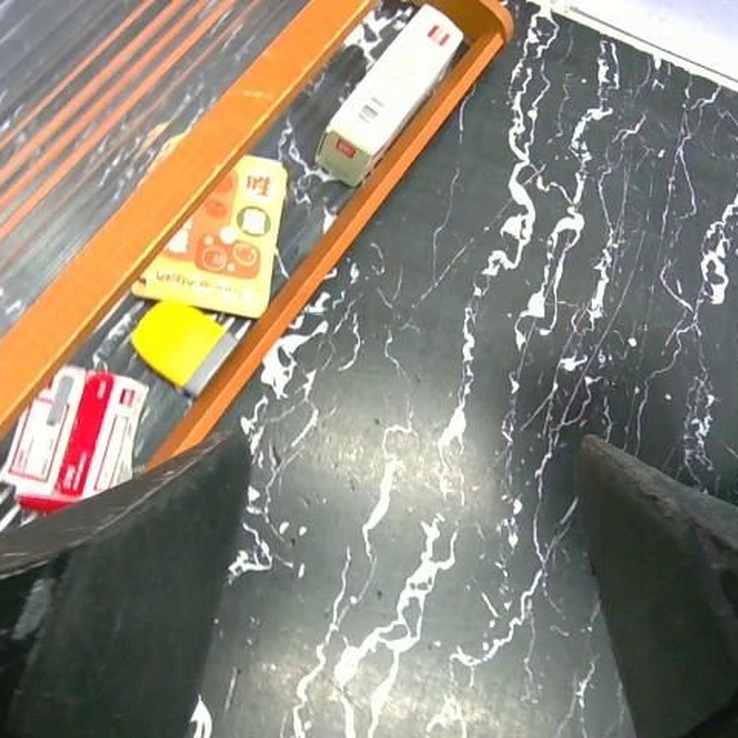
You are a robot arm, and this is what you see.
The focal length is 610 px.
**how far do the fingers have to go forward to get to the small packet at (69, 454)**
8.9 centimeters

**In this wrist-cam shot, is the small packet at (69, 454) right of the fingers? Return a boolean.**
false

